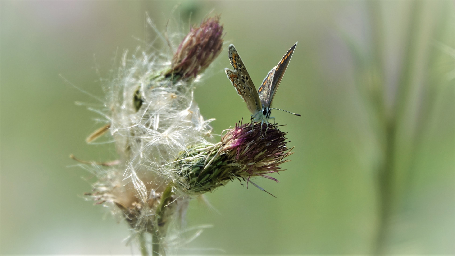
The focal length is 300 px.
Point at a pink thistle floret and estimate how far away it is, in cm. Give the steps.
Pixel: (234, 158)
Edges: (179, 174), (287, 141)
Size in the image = √((287 − 179)² + (174 − 141)²) = 113 px
True size ≈ 1.9 cm
Depth = focal length × true size / size in the image = 300 × 1.9 / 113 = 5.0 cm
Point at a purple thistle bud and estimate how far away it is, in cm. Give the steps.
Pixel: (197, 49)
Edges: (175, 77), (219, 16)
Size in the image = √((219 − 175)² + (77 − 16)²) = 75 px
True size ≈ 1.7 cm
Depth = focal length × true size / size in the image = 300 × 1.7 / 75 = 6.8 cm
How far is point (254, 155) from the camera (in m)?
0.048
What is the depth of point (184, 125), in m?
0.063
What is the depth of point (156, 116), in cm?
6.3
